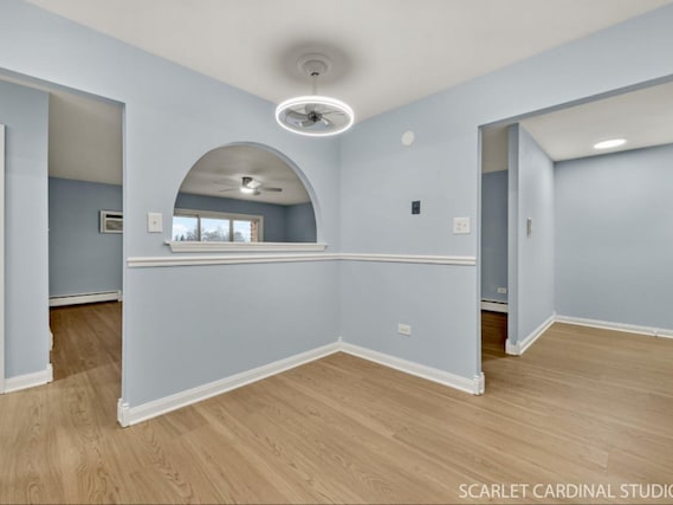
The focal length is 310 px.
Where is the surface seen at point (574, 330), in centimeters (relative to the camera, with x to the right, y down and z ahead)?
(315, 104, 432)

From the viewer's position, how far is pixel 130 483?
57.3 inches

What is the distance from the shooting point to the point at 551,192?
15.3 feet

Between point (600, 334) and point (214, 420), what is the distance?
4.67 metres

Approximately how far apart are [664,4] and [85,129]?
4899 millimetres

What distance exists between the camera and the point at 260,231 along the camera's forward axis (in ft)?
29.1

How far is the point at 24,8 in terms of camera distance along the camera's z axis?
1583 mm

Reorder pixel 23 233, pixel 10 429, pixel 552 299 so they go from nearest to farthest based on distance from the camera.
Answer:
pixel 10 429 < pixel 23 233 < pixel 552 299

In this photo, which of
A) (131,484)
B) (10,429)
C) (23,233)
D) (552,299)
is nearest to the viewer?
(131,484)

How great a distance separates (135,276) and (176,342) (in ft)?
1.77

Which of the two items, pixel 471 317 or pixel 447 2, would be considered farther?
pixel 471 317

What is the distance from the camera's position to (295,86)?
8.21 feet

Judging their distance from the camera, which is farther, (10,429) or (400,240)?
(400,240)

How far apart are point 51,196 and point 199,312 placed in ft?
18.1

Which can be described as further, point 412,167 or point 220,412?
point 412,167

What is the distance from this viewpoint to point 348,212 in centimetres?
329

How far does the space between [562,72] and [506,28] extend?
498mm

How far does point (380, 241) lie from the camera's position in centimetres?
306

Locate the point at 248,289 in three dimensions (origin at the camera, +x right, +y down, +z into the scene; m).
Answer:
(-0.73, 0.30, 2.57)

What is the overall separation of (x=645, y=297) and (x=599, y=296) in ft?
1.46

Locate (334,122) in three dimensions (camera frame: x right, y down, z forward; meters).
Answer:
(-0.02, -0.94, 2.26)

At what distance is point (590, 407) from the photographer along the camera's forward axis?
7.46 ft

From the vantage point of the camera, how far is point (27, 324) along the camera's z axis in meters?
2.43
